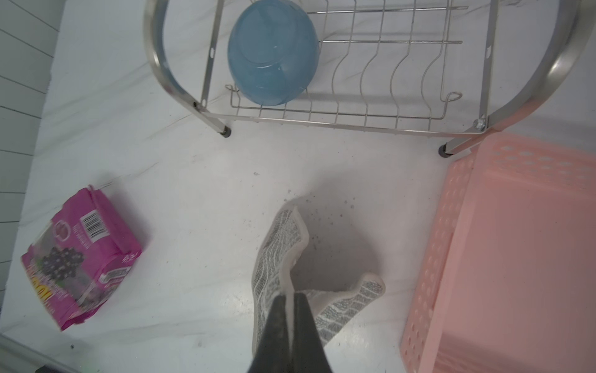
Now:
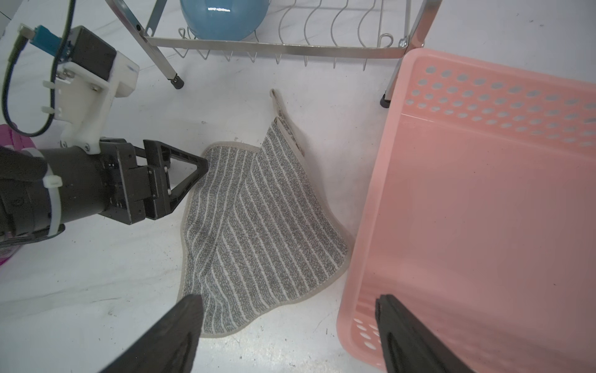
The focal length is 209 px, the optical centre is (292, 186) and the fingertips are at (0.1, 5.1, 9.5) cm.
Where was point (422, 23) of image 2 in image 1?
[516, 116]
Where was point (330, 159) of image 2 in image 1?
[385, 214]
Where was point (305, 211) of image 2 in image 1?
[363, 266]
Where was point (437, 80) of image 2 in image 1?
[519, 155]
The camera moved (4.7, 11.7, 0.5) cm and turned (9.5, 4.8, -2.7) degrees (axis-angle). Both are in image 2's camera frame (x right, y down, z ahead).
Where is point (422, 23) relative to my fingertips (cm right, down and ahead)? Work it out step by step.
In image 1: (516, 116)
Lens distortion: small
Without the rotation = (516, 116) rotated by (-9.5, -4.8, 2.7) degrees = (477, 166)
Shift in y = 166 - 23 = 143 px
Pixels from centre = 166 - 186 = -20 px
Depth = (focal length * move down - pixels from centre * move ahead) / shift = (209 * 11.7 - (-20) * 0.5) / 143 = (2445.3 - (-10)) / 143 = 2455.3 / 143 = 17.2 cm
Right of the camera: about 10.7 cm
Down from the camera: about -12.5 cm
From the fingertips = (right, down, depth) - fingertips = (10.7, -12.5, 17.2) - (0.1, 5.1, 9.5) = (10.6, -17.6, 7.7) cm
If I closed now, would that point be between the fingertips? no
